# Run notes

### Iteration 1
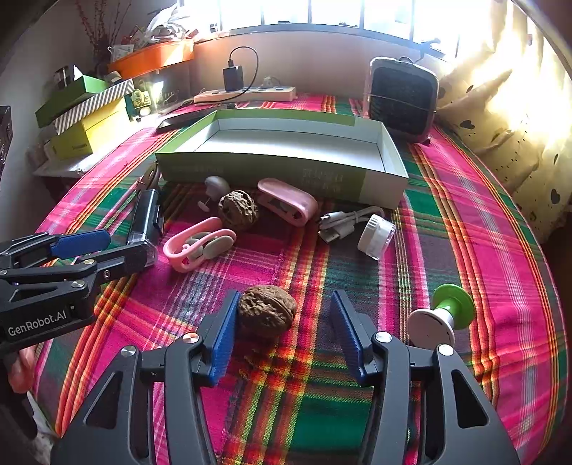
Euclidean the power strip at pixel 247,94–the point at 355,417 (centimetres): 56.7
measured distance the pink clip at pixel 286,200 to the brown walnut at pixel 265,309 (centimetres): 8.1
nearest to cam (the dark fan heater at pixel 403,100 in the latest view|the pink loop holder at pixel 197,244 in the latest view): pink loop holder
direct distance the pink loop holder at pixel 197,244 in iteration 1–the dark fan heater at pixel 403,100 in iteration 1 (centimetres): 33.3

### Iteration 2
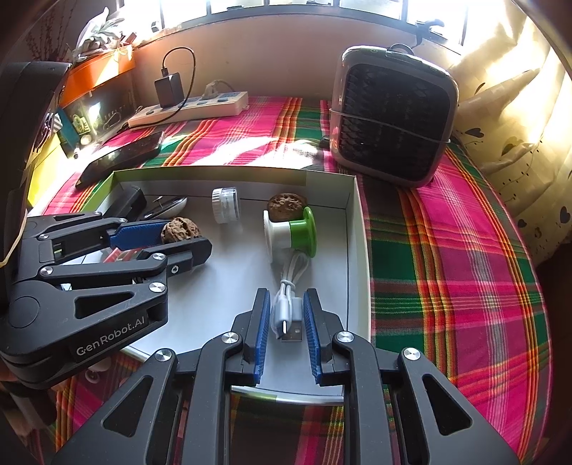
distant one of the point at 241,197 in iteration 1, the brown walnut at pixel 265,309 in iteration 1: point at 241,197 in iteration 1
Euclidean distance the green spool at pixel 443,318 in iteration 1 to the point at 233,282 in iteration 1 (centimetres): 12.3
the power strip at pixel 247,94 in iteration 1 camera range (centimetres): 42.9
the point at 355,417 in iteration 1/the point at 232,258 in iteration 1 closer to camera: point at 355,417 in iteration 1
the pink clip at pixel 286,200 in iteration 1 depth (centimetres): 15.4
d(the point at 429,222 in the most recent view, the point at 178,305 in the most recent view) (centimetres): 22.1
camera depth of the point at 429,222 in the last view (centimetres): 17.5
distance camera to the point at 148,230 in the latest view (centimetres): 13.5
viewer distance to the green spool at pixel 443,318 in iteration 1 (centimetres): 8.2
